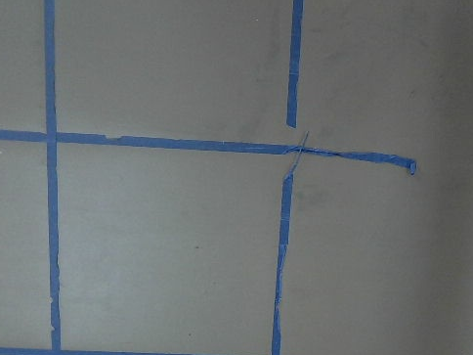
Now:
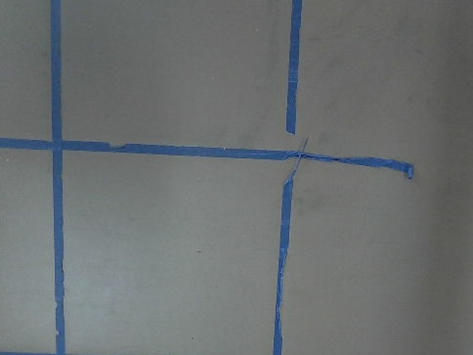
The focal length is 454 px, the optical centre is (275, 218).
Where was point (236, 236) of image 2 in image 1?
[235, 231]
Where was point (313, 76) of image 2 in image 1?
[314, 69]
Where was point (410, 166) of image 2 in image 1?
[413, 162]
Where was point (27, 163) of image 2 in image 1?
[21, 156]
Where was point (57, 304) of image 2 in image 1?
[52, 299]
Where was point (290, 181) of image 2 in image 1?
[290, 176]
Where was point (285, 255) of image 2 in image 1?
[285, 251]
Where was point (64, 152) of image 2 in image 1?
[59, 144]
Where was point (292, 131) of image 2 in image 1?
[293, 125]
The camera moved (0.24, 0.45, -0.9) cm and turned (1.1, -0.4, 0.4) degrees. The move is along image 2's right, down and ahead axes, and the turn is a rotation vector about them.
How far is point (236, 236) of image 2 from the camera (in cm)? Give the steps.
Match in image 1: (235, 231)
Lens distortion: small
Without the rotation = (235, 231) rotated by (-1.1, 0.4, -0.4) degrees = (238, 240)
Shift in y = 240 - 236 = 4 px, too small to triangulate
Estimated depth ~ 49.9 cm
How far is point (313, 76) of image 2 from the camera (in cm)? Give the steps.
Match in image 1: (314, 69)
Lens distortion: small
Without the rotation = (314, 69) rotated by (-1.1, 0.4, -0.4) degrees = (316, 78)
Shift in x = 316 - 313 = 3 px, too small to triangulate
Estimated depth ~ 47.4 cm
